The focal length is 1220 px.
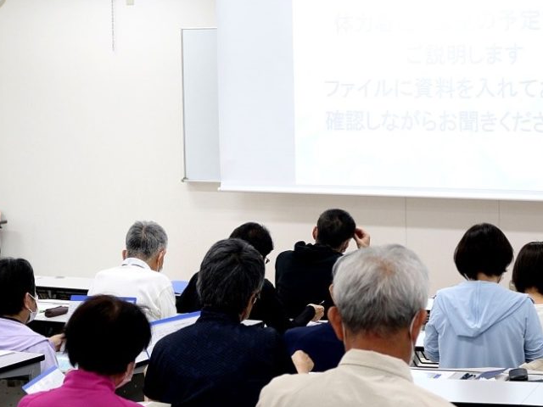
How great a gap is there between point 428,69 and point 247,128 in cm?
146

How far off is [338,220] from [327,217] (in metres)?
0.06

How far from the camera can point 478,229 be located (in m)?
4.46

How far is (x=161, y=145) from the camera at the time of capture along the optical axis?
9.51 meters

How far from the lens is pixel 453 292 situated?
4.46 m

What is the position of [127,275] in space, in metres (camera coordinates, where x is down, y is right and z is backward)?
(0.32, -0.65, -5.53)

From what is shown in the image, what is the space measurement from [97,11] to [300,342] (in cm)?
623

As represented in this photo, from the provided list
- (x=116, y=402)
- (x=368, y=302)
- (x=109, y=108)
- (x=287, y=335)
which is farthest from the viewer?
(x=109, y=108)

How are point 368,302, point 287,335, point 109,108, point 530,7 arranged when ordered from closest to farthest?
point 368,302, point 287,335, point 530,7, point 109,108

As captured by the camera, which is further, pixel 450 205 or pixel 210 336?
pixel 450 205

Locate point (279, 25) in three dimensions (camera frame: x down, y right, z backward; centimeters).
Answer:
(-129, 6, -882)

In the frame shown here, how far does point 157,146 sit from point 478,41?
8.96 ft

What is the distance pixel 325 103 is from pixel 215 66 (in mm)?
967

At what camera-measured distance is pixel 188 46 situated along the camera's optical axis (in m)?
9.26

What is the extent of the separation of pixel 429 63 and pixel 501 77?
0.52m

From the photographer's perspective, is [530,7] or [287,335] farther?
[530,7]

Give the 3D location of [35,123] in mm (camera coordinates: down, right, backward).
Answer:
(-654, -1925, -9964)

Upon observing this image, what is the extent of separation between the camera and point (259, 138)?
897 centimetres

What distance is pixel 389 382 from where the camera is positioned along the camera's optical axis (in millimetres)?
2156

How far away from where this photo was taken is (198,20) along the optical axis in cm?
925

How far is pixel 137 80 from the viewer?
951cm

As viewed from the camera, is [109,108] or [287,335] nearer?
[287,335]

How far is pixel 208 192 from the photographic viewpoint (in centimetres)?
942
